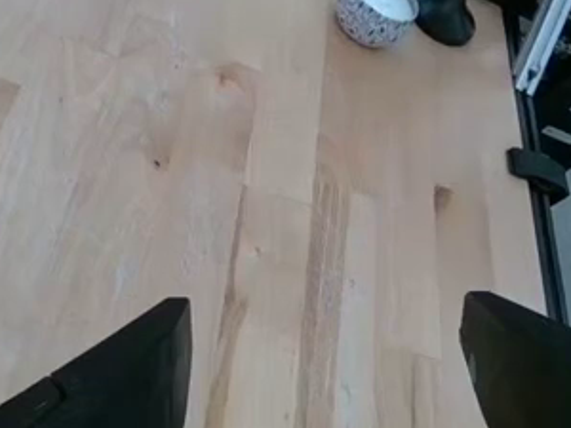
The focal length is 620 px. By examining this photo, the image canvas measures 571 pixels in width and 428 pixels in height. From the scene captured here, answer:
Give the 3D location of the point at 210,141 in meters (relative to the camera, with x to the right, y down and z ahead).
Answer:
(-0.047, -0.045, 0.383)

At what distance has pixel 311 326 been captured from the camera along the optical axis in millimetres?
351

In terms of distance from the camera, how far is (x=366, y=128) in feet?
1.466

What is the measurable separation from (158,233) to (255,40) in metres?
0.177

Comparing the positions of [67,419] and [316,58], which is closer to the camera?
[67,419]

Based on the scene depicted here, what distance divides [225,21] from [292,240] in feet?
0.569

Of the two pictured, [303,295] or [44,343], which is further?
[303,295]

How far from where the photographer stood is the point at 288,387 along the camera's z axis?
32.9cm

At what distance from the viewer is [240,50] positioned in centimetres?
43.2

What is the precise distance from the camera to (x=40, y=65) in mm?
358

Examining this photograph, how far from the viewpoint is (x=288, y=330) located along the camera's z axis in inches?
13.55

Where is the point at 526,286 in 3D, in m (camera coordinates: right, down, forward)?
(0.169, 0.051, 0.440)

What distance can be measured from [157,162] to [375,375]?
17.6 cm

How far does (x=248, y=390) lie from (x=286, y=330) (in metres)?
0.042

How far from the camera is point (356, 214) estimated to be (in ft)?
1.331

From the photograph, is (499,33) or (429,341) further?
(499,33)

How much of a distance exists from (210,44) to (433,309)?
23.1 cm

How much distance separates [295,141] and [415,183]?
0.094 m

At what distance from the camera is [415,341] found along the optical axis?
1.235 ft

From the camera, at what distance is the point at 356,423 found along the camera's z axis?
335mm

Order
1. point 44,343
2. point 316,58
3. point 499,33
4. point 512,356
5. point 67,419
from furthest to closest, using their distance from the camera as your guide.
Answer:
point 499,33, point 316,58, point 44,343, point 512,356, point 67,419

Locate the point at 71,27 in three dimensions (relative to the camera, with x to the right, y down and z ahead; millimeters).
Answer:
(-134, -117, 379)

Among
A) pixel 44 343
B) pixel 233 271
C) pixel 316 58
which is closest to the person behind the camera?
pixel 44 343
